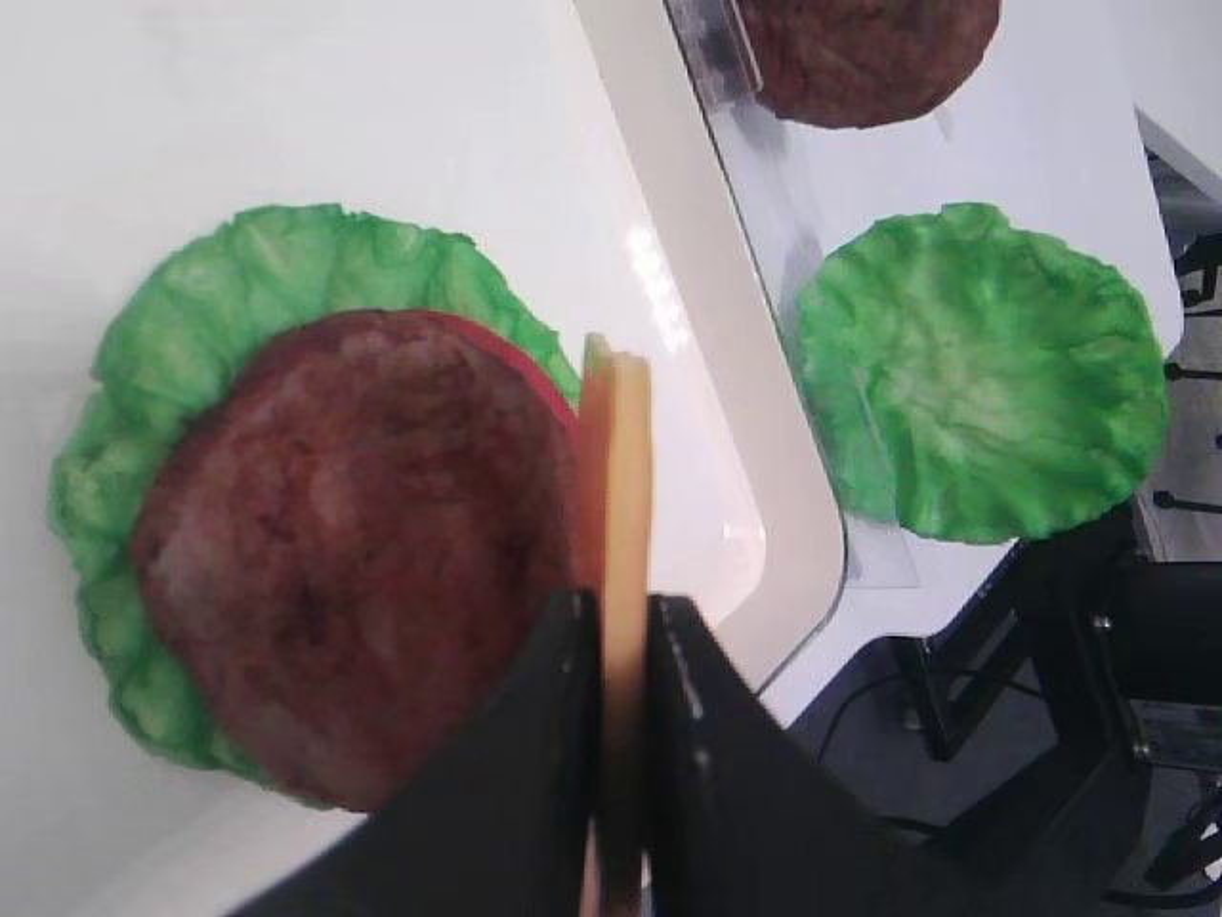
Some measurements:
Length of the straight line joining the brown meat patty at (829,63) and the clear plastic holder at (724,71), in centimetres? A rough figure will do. 3cm
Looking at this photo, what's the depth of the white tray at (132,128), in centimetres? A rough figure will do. 19cm
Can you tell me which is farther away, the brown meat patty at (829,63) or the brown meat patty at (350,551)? the brown meat patty at (829,63)
